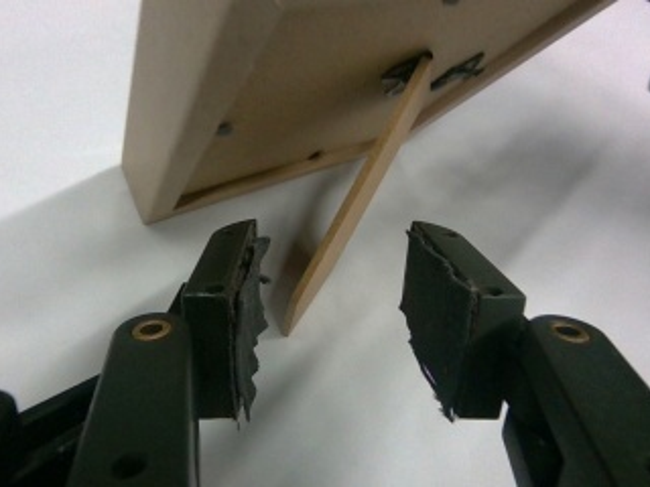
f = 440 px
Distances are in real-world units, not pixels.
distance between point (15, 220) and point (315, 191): 11.0 cm
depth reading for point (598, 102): 29.3 cm
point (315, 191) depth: 18.4 cm
